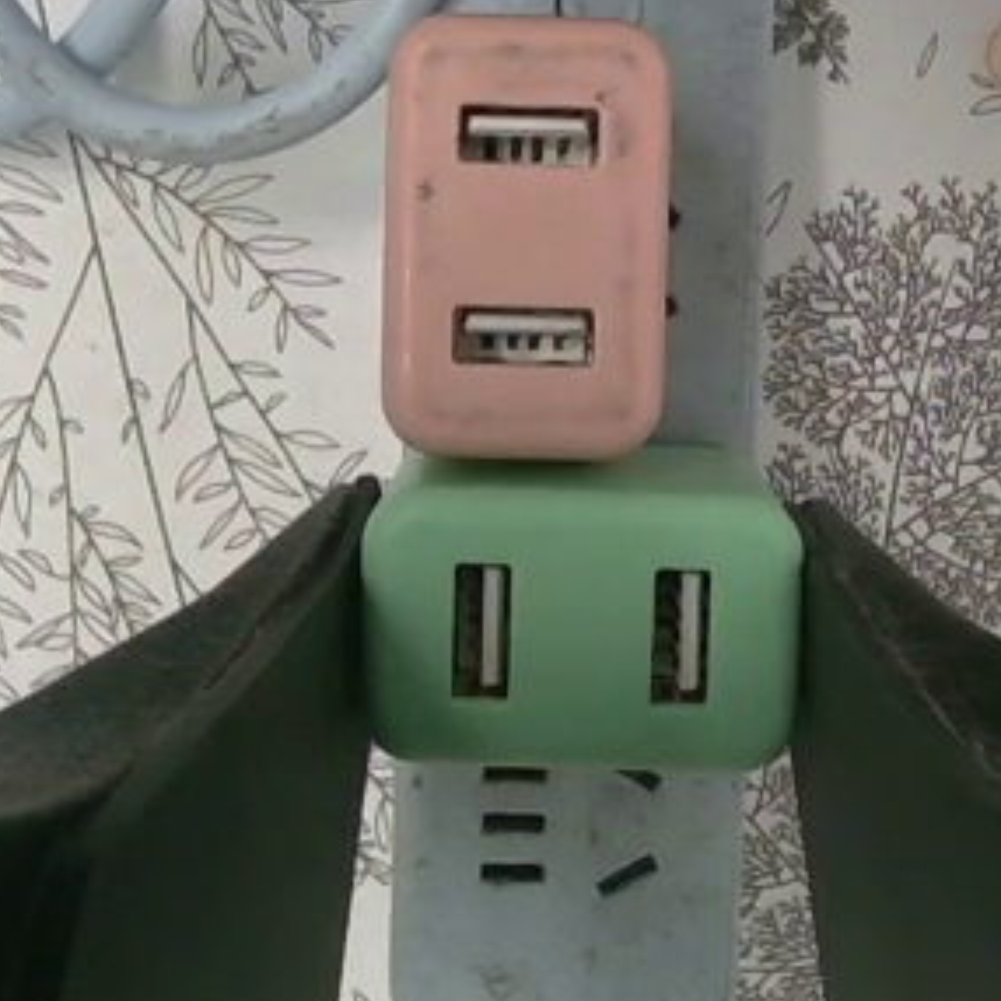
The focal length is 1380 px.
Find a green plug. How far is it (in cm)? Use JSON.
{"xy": [586, 628], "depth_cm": 12.0}
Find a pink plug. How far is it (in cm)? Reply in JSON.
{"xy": [523, 239], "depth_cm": 11.6}
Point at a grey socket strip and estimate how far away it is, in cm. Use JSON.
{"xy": [540, 932], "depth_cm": 16.6}
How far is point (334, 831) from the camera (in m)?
0.117
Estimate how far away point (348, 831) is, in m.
0.124
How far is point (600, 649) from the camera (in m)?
0.120
